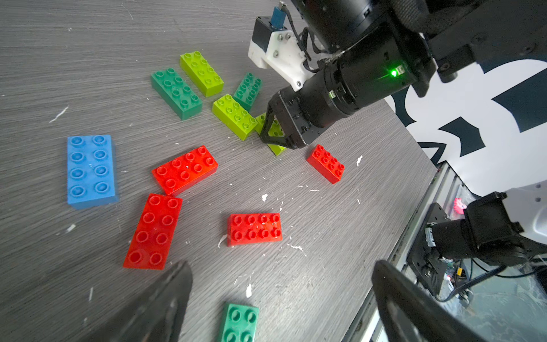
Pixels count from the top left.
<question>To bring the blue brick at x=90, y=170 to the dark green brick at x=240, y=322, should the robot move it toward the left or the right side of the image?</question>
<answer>right</answer>
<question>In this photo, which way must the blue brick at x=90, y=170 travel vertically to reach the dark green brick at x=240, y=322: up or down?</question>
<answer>down</answer>
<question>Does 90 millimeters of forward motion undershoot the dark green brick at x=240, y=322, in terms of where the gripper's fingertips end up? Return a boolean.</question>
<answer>false</answer>
